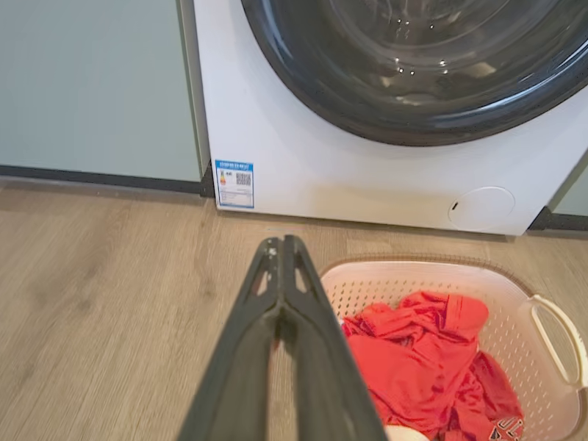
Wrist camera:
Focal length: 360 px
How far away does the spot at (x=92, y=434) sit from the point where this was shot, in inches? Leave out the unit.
18.0
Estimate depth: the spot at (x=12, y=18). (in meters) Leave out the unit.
0.470
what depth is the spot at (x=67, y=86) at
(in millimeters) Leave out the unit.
544
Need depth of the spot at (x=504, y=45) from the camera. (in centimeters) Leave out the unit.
44.4
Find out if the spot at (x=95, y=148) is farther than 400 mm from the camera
yes
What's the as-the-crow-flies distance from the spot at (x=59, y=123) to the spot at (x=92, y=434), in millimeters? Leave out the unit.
481
